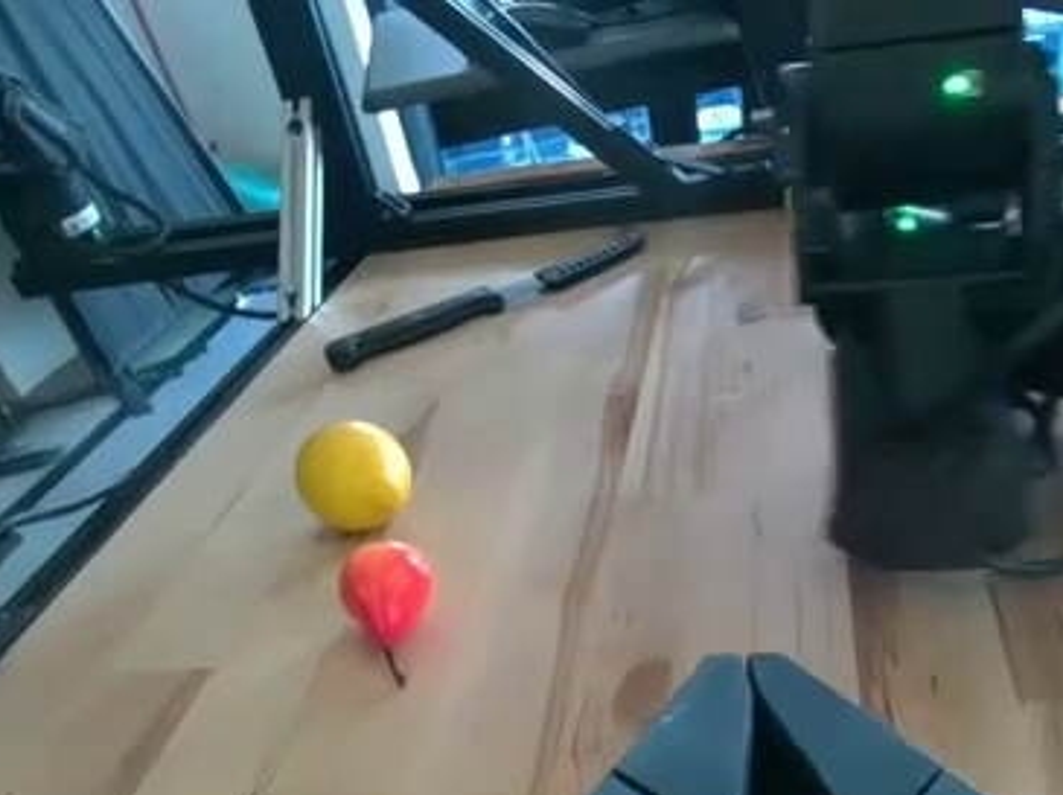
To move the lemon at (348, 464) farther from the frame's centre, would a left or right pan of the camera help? right
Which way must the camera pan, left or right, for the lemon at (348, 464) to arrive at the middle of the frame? left
